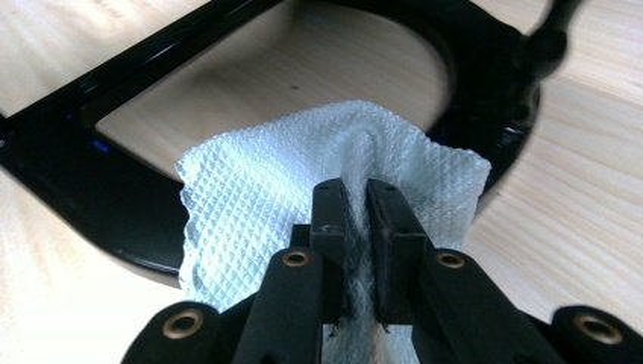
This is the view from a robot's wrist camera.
Seen from the camera, the white paper towel @ [304, 205] lies at a depth of 0.11 m.
Between the point at [210, 132] and the white paper towel @ [304, 205], the distance is 0.10 m.
As for the point at [517, 20] and the point at [345, 220], the farther away is the point at [517, 20].
Seen from the camera, the point at [261, 264] lies at a depth of 0.10 m.
